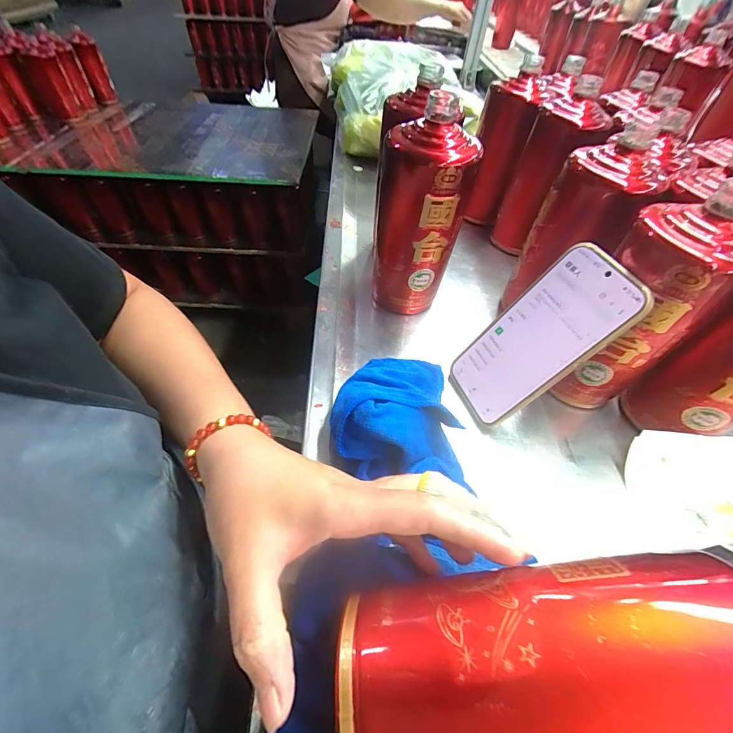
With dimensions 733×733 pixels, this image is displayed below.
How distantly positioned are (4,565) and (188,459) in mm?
82

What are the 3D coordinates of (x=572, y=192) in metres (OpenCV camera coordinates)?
(0.179, -0.152, 0.310)

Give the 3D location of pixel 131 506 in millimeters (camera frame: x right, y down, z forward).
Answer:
(-119, 71, 180)

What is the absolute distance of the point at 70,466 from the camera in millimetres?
162

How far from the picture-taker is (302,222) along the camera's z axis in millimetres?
1100

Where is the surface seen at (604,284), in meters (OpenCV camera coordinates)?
(0.169, -0.058, 0.253)

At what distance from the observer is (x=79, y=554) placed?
0.149 metres

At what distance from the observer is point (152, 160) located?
0.935 meters

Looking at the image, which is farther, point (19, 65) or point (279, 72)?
point (279, 72)

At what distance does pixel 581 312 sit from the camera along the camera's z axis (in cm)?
26.4

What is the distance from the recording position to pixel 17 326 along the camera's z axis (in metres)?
0.165

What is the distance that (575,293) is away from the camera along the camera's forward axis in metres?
0.269

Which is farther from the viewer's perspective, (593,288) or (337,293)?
(337,293)

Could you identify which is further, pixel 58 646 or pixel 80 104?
pixel 80 104

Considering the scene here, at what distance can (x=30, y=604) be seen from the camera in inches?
5.34

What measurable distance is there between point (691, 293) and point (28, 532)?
364 millimetres

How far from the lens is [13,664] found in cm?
12.9

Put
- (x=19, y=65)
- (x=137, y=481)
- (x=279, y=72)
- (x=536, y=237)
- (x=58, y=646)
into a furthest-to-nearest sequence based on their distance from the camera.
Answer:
(x=279, y=72)
(x=19, y=65)
(x=536, y=237)
(x=137, y=481)
(x=58, y=646)

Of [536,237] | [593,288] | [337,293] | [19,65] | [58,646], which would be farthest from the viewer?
[19,65]

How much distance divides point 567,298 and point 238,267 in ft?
3.496

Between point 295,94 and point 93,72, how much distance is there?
0.612 metres

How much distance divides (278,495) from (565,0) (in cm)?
117.6
